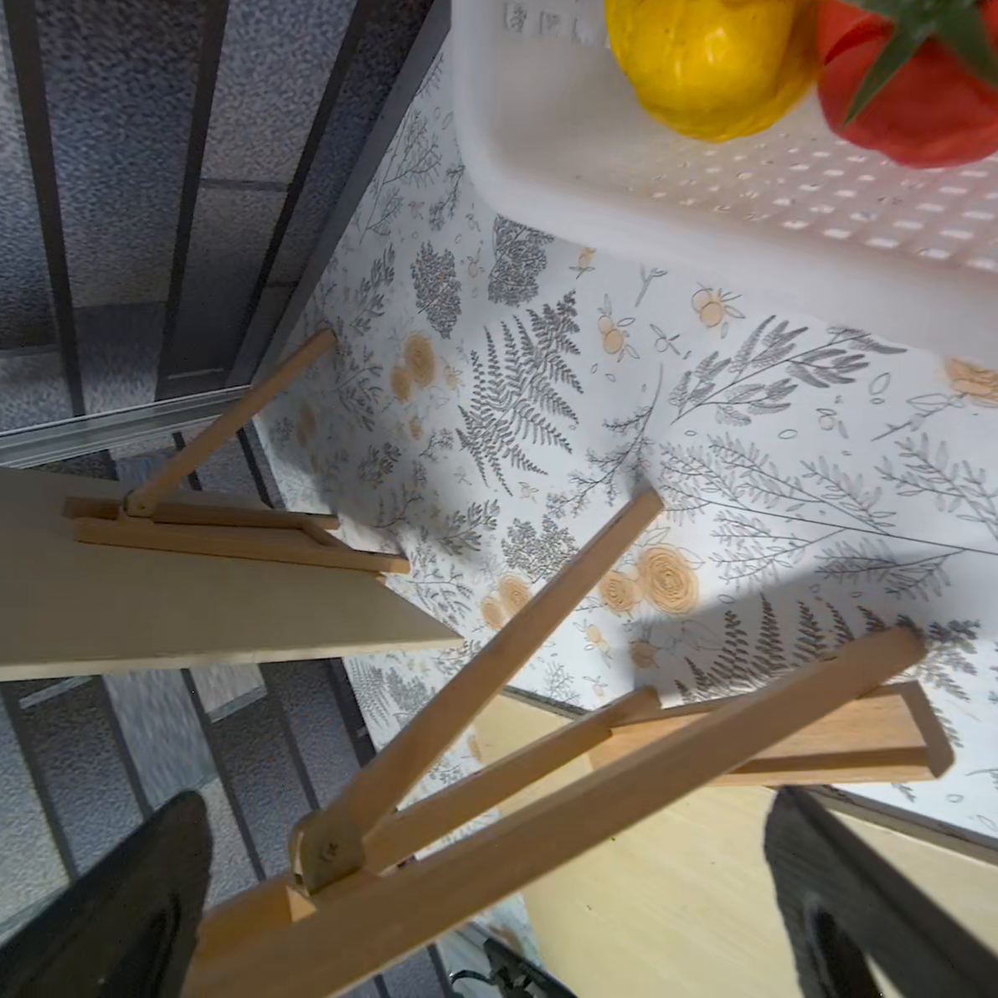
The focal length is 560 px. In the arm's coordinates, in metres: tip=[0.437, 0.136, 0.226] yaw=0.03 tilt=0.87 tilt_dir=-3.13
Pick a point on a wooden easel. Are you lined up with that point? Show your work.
Wooden easel: pixel (327, 923)
Going straight down, the gripper lands at: (912, 479)
Offset right in the image ≈ -0.041 m
Offset up in the image ≈ -0.064 m
Image right, in the arm's axes = (cos(yaw), sin(yaw)) = (cos(0.03), sin(0.03)) = (1.000, 0.030)
Image up, in the arm's axes = (-sin(yaw), cos(yaw)) = (-0.030, 1.000)
Move = offset right * image right + offset up * image up = -0.041 * (1.000, 0.030) + (-0.064) * (-0.030, 1.000) = (-0.039, -0.065) m
Target = tip + move = (0.437, 0.136) + (-0.039, -0.065) = (0.398, 0.071) m
Distance to move = sqrt((-0.039)^2 + (-0.065)^2) = 0.076 m
Lined up (within 0.02 m)? 0.076 >= 0.02, so no
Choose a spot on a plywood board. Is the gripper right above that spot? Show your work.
Plywood board: pixel (37, 605)
Going straight down, the gripper lands at: (912, 479)
Offset right in the image ≈ -0.290 m
Offset up in the image ≈ -0.089 m
Image right, in the arm's axes = (cos(yaw), sin(yaw)) = (cos(0.03), sin(0.03)) = (1.000, 0.030)
Image up, in the arm's axes = (-sin(yaw), cos(yaw)) = (-0.030, 1.000)
Move = offset right * image right + offset up * image up = -0.290 * (1.000, 0.030) + (-0.089) * (-0.030, 1.000) = (-0.287, -0.098) m
Target = tip + move = (0.437, 0.136) + (-0.287, -0.098) = (0.150, 0.038) m
Distance to move = sqrt((-0.287)^2 + (-0.098)^2) = 0.303 m
Lined up (within 0.02 m)? 0.303 >= 0.02, so no
